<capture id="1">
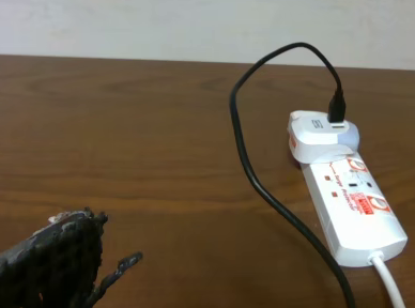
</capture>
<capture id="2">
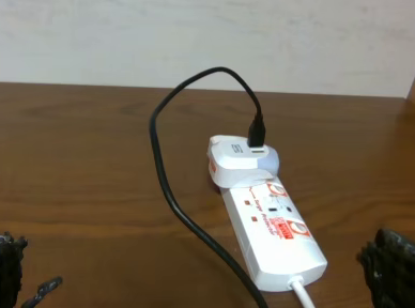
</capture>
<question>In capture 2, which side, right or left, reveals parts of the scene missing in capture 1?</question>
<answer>right</answer>
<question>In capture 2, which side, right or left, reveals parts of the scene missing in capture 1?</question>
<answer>right</answer>
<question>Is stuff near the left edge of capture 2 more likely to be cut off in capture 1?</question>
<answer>no</answer>
